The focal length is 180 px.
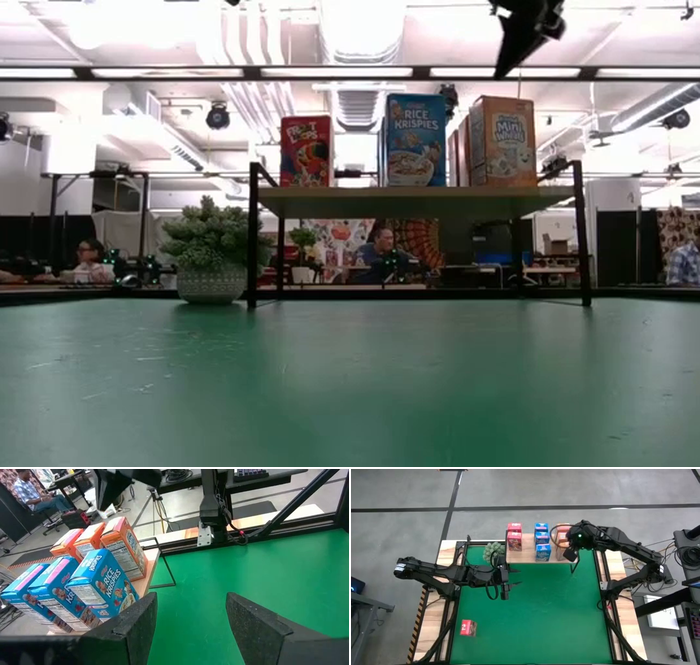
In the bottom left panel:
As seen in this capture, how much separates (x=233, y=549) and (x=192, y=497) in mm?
3012

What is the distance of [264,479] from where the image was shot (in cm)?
84.4

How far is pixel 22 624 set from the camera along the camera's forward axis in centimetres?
198.8

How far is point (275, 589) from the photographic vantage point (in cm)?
44.3

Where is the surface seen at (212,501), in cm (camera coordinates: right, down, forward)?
(11.0, -20.3, 53.6)

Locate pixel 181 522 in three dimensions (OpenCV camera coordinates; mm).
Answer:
(88, -702, 2693)

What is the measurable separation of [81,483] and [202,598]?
462.7 centimetres

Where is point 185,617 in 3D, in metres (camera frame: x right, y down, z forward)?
(0.024, 0.128, 0.465)

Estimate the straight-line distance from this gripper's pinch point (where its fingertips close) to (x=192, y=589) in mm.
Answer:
422

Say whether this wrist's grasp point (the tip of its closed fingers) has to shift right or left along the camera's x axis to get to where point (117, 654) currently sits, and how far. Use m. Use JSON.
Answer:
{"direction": "left", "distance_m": 0.027}

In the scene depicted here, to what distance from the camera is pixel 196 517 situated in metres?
2.69

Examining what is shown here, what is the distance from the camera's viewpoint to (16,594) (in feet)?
0.87

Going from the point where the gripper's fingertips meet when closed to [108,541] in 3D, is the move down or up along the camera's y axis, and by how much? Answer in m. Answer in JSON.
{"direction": "up", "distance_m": 0.070}

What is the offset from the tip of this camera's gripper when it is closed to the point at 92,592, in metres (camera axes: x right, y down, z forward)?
(-0.124, 0.014, 0.132)

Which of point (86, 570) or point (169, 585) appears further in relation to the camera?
point (169, 585)

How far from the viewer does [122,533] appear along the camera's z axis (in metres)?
0.33

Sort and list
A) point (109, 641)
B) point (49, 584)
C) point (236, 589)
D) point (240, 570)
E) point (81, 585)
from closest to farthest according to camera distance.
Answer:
point (109, 641) → point (81, 585) → point (49, 584) → point (236, 589) → point (240, 570)

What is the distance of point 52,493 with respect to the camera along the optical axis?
12.151 feet

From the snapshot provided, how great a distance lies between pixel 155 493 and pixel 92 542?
2.755 ft

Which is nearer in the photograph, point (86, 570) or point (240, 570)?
point (86, 570)

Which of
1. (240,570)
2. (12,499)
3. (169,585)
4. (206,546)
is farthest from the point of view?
(12,499)

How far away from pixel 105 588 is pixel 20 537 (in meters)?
5.51

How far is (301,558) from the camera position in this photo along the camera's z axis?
1.617 feet

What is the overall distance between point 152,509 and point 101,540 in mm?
3307

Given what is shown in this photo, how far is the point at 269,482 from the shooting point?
85.2cm

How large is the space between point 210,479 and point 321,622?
44.7 centimetres

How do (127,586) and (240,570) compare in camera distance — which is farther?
(240,570)
